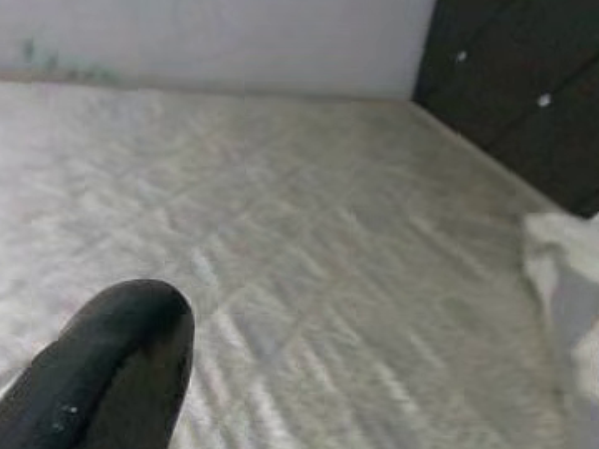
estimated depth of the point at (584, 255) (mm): 840
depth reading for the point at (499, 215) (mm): 1185
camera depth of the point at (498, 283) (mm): 972
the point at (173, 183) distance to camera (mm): 1055
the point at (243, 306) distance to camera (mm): 807
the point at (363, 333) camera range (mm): 803
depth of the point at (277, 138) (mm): 1295
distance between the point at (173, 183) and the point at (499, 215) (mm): 562
